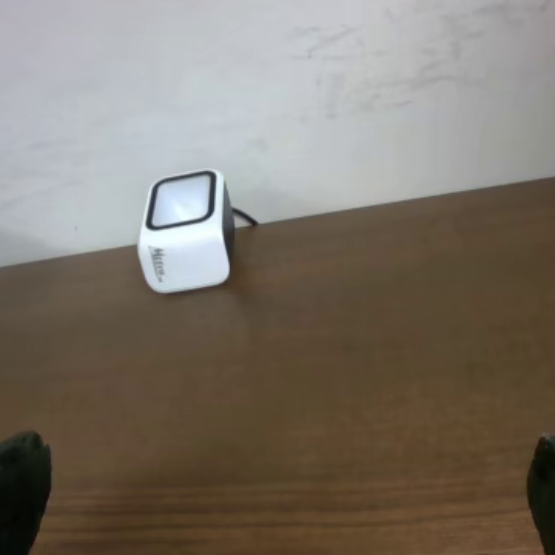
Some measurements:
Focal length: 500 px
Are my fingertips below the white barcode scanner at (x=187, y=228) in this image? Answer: Yes.
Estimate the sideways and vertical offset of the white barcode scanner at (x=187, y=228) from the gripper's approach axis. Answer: Move 102 millimeters to the left and 94 millimeters down.
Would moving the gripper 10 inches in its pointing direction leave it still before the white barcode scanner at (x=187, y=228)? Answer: yes
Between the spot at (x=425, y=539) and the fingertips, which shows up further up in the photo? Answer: The fingertips are further up in the photo.
